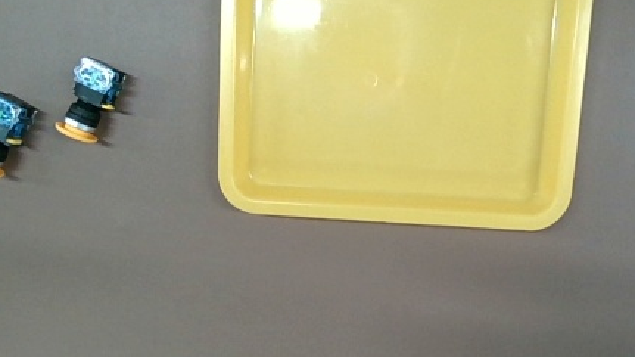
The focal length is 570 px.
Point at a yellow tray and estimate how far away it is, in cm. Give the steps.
Pixel: (404, 64)
Endpoints: (221, 65), (582, 85)
Span in the image = √((582 - 221)² + (85 - 65)²) = 362 px
Actual span ≈ 33.8 cm
Depth = focal length × actual span / span in the image = 570 × 33.8 / 362 = 53.2 cm
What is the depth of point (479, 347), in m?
0.591
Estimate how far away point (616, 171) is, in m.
0.560
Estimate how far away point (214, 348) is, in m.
0.599
